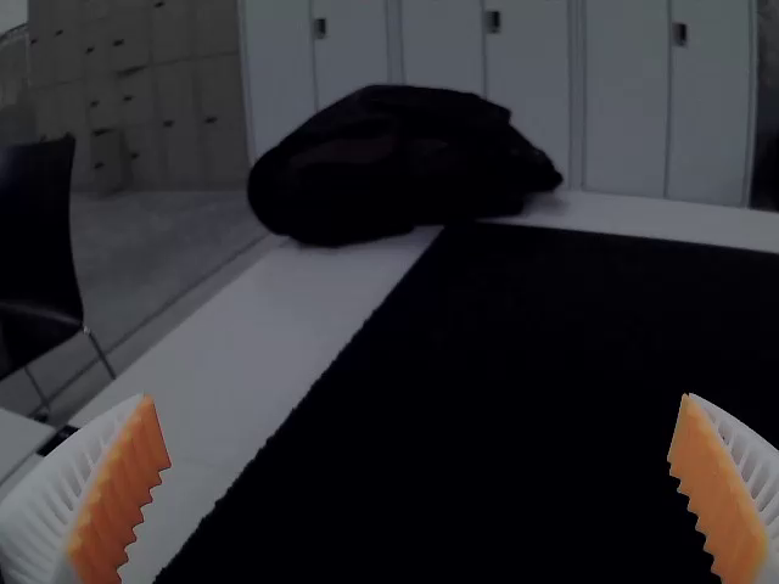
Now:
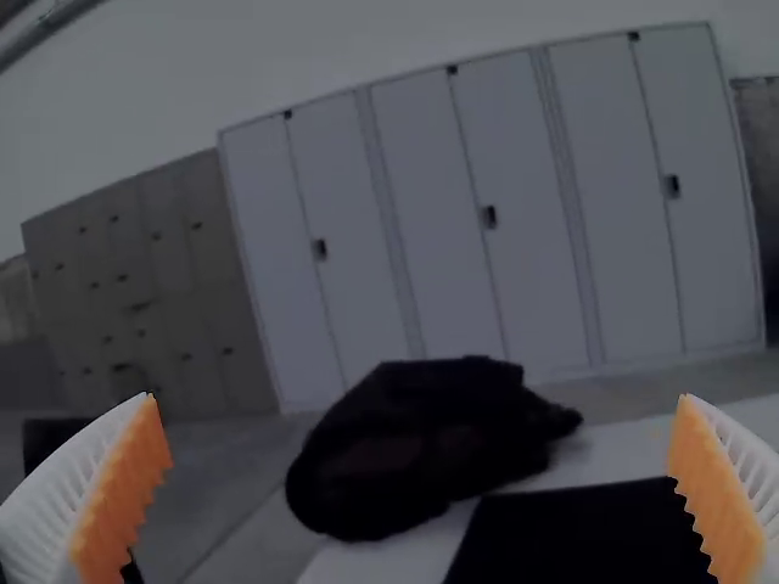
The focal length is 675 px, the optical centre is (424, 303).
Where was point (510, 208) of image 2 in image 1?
[515, 20]
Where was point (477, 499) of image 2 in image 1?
[444, 226]
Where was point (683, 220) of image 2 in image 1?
[686, 70]
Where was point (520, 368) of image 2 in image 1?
[507, 112]
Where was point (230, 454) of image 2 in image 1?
[195, 220]
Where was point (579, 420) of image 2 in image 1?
[560, 180]
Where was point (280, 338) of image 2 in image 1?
[265, 111]
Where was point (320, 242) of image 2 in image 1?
[321, 21]
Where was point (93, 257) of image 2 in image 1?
[94, 24]
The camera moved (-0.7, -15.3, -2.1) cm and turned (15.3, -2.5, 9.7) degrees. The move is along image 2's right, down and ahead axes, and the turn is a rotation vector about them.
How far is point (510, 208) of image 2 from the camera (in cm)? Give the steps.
Same point in image 1: (515, 20)
Lens distortion: too large to triangulate
Depth by eye ≈ 325.7 cm
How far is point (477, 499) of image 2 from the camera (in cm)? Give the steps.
Same point in image 1: (444, 226)
Lens distortion: too large to triangulate
Depth by eye ≈ 94.7 cm
